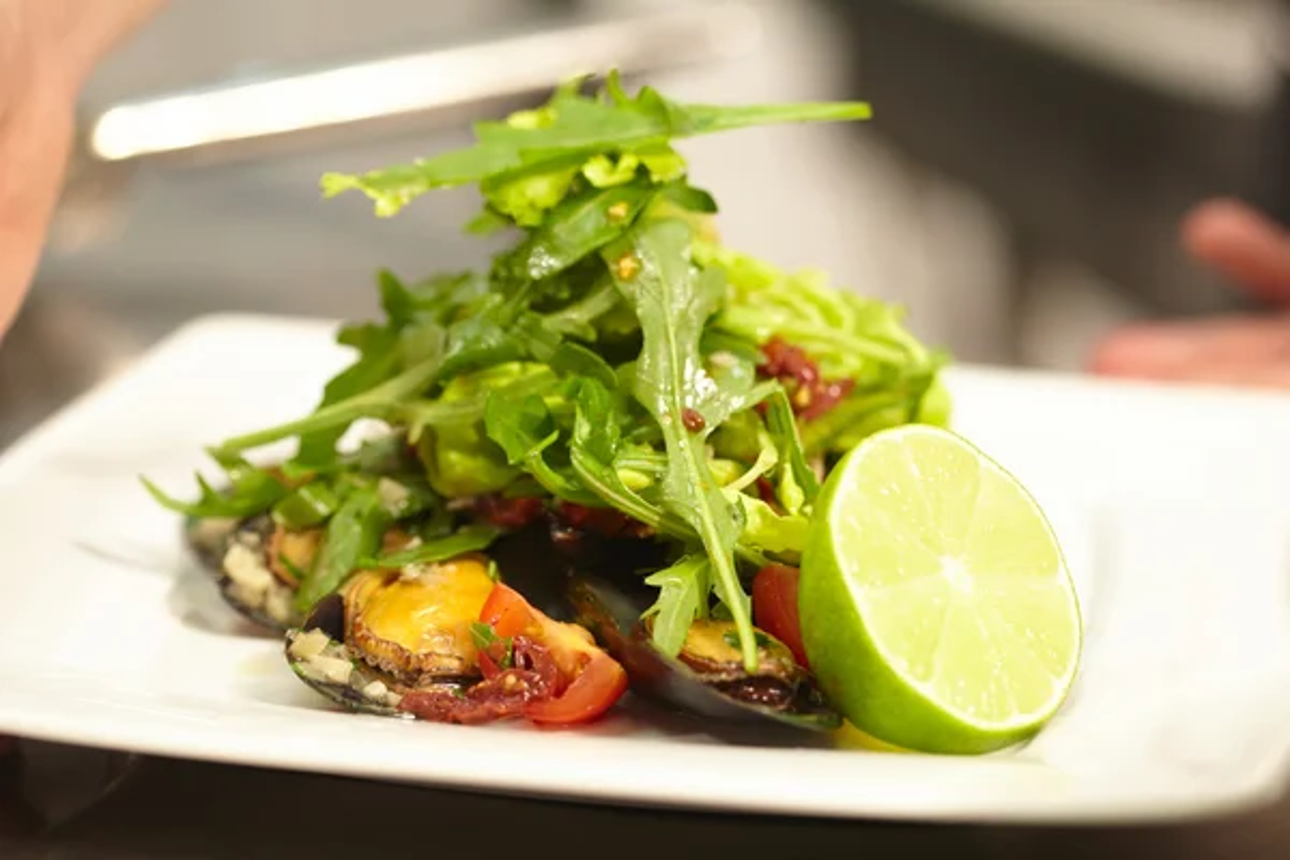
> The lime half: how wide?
5 centimeters
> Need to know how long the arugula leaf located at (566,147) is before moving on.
9 centimeters
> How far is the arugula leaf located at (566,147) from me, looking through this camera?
39 centimeters
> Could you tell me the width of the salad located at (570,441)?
14 centimeters
